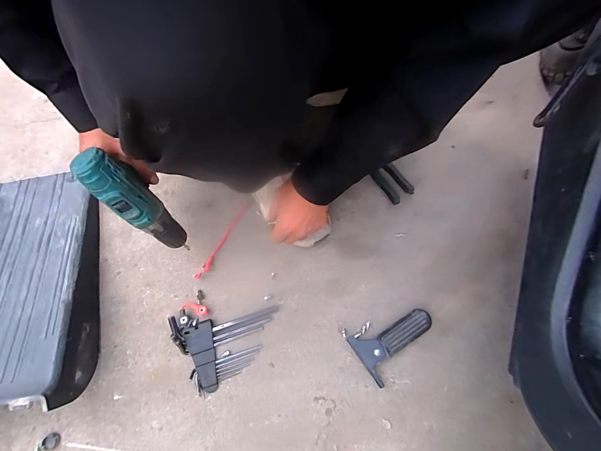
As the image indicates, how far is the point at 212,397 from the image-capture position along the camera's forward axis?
0.472 meters

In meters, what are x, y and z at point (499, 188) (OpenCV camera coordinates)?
(0.395, -0.073, 0.578)

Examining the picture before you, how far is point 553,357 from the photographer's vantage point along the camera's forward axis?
266 millimetres

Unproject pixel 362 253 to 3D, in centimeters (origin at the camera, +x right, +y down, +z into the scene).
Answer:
(11.8, 5.3, 55.0)

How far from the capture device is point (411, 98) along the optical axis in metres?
0.288

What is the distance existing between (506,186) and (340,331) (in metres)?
0.435

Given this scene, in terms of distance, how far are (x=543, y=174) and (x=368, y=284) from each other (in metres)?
0.300

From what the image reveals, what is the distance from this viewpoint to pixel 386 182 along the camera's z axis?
1.923 ft

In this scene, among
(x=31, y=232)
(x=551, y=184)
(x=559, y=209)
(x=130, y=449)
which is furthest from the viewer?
(x=31, y=232)

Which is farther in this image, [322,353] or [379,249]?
[379,249]

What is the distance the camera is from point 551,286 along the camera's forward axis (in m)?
0.292

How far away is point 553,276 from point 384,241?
0.921 feet

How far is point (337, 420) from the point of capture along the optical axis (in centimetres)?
46.2

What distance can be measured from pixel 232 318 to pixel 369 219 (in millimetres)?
316

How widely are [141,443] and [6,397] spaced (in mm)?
192

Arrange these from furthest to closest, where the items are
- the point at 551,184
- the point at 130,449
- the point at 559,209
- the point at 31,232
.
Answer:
the point at 31,232
the point at 130,449
the point at 551,184
the point at 559,209

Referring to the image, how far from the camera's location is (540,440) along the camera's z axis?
0.452 meters

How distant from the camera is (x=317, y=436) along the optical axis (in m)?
0.457

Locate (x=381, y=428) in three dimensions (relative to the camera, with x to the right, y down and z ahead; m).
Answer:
(0.128, 0.321, 0.459)

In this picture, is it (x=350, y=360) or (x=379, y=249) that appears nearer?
(x=350, y=360)

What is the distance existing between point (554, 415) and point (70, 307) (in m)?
0.609

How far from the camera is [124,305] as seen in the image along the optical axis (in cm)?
51.5

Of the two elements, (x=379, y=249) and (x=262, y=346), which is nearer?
(x=262, y=346)
